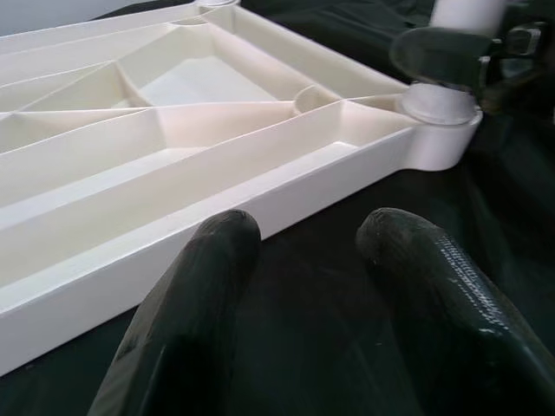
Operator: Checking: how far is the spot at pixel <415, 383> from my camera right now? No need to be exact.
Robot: 68 millimetres
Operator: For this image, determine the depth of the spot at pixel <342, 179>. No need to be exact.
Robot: 190 millimetres
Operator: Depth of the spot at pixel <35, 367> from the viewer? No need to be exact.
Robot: 143 millimetres
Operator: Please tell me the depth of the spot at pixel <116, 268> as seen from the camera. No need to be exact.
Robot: 139 millimetres
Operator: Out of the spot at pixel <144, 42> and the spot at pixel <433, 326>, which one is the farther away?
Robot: the spot at pixel <144, 42>
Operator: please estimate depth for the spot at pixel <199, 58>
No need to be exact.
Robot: 325 millimetres
